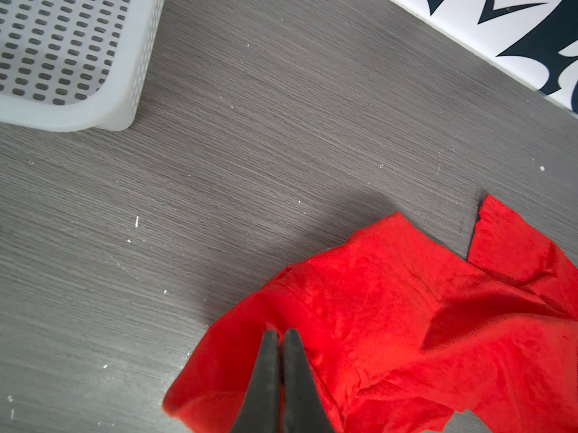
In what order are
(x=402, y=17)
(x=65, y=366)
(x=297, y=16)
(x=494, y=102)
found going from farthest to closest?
(x=494, y=102)
(x=402, y=17)
(x=297, y=16)
(x=65, y=366)

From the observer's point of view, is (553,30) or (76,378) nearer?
(76,378)

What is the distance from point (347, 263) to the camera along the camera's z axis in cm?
25.6

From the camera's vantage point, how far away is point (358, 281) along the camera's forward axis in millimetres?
256

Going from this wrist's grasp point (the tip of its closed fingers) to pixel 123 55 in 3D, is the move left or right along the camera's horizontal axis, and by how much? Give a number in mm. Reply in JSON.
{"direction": "left", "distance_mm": 93}

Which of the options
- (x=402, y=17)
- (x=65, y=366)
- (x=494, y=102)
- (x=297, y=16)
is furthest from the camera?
(x=494, y=102)

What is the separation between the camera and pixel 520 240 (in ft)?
1.110

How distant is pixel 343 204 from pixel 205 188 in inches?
5.98

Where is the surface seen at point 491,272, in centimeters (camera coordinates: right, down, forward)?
(25.6, 6.6, 32.2)

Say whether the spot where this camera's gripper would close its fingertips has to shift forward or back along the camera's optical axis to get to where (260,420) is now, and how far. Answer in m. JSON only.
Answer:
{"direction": "back", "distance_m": 0.038}

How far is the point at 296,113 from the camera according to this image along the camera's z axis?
275mm

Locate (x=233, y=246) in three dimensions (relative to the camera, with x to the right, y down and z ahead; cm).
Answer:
(-5.6, 2.9, 24.4)

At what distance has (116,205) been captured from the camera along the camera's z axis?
220mm

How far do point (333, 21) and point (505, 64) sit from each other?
302mm

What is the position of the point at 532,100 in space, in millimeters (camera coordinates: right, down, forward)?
(365, -164, 376)

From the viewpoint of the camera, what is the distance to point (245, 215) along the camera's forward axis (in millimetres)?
250

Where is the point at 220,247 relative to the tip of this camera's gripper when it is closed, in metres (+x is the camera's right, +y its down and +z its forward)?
(-0.063, -0.019, 0.145)

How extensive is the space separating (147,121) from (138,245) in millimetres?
115

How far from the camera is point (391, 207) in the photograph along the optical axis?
11.64 inches

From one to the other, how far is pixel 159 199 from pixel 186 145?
0.058 metres

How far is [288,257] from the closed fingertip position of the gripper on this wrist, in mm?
162

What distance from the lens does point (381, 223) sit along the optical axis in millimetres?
279

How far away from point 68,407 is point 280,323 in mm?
191

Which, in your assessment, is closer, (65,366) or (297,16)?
(65,366)

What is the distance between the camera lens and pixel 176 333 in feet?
0.734

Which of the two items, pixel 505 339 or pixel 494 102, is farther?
pixel 494 102

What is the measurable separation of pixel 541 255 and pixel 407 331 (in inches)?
9.50
